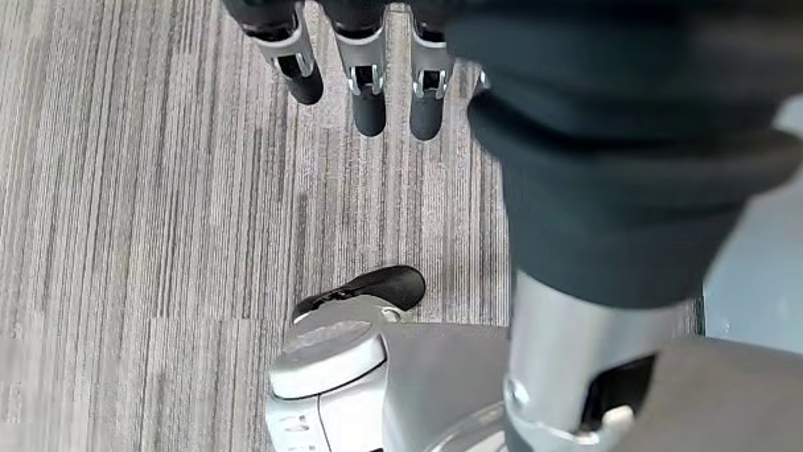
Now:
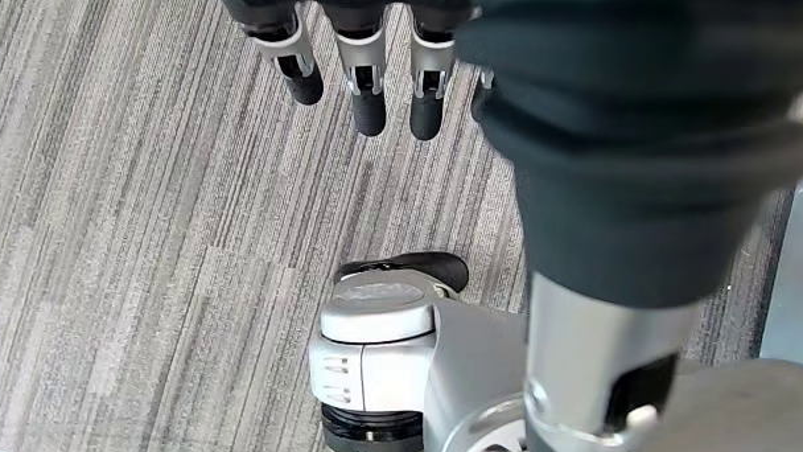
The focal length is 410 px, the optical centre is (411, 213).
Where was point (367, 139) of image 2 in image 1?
[297, 171]
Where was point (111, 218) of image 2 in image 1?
[39, 314]
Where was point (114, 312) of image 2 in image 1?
[65, 414]
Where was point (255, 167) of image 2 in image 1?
[184, 224]
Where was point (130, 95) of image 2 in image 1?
[30, 181]
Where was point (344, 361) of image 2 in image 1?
[302, 418]
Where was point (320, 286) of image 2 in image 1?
[279, 330]
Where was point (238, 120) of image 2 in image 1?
[155, 180]
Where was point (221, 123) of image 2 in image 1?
[136, 189]
